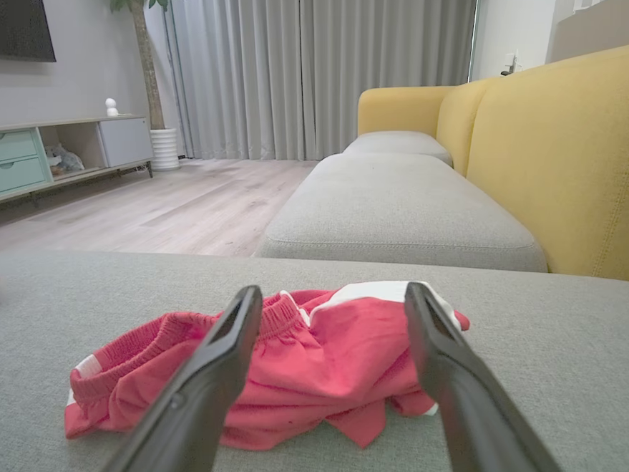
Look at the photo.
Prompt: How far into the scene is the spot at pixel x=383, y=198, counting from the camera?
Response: 817 mm.

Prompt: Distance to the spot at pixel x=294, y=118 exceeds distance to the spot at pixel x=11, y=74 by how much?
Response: 1462 mm.

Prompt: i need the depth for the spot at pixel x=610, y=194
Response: 526 mm.

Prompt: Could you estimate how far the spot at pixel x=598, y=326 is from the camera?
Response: 314 mm.

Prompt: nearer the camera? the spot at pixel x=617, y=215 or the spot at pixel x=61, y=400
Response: The spot at pixel x=61, y=400.

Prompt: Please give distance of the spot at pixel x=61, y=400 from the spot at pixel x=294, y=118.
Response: 3716 mm.

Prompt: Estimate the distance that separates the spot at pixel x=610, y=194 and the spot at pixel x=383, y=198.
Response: 417 mm.

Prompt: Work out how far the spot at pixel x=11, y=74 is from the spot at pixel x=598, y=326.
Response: 3092 mm.

